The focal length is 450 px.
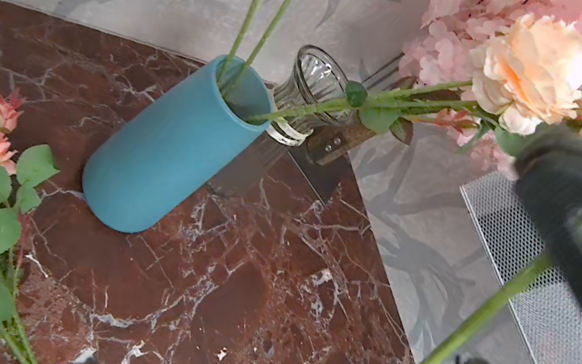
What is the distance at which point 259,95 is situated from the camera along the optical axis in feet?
1.341

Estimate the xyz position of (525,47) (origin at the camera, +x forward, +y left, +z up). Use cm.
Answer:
(28.7, -15.1, 8.3)

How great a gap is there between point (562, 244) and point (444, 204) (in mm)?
769

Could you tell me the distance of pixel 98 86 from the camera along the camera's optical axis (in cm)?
53.5

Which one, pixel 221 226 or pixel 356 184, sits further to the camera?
pixel 356 184

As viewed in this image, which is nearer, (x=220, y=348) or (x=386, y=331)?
(x=220, y=348)

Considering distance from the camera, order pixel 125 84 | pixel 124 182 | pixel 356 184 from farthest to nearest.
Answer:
pixel 356 184 > pixel 125 84 > pixel 124 182

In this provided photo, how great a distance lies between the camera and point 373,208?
951 millimetres

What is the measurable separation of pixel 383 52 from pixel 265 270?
0.489 m

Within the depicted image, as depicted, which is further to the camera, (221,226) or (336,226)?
(336,226)

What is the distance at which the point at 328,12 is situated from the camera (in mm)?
721

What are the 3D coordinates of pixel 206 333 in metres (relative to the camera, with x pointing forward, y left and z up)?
(0.526, 0.098, -0.158)

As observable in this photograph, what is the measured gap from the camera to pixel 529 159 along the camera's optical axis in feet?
0.421

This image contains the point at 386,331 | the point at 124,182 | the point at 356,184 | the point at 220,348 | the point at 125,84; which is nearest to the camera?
the point at 124,182

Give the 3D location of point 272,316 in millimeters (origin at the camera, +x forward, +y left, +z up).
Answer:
(607, 26, -162)

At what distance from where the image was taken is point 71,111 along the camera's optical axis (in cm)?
49.6

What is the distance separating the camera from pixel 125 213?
454 millimetres

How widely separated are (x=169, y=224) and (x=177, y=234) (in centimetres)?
1.5

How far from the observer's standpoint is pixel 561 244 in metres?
0.131

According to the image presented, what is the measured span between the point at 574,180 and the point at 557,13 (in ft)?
1.462

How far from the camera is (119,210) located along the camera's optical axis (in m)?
0.451

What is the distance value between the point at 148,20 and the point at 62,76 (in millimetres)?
156

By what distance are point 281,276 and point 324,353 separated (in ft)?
0.380
